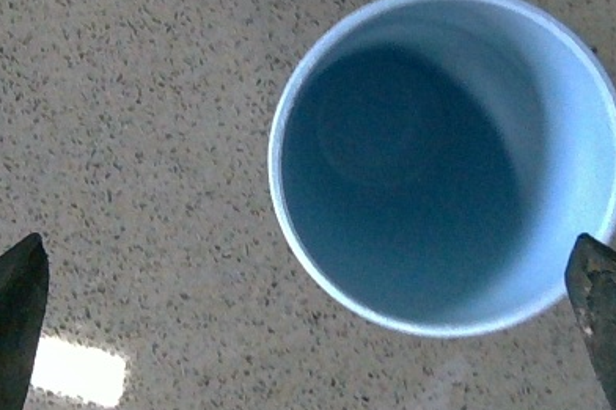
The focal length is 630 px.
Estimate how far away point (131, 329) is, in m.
0.250
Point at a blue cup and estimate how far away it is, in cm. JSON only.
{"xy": [450, 139], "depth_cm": 23.6}
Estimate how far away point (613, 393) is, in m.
0.089
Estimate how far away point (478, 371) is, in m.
0.241
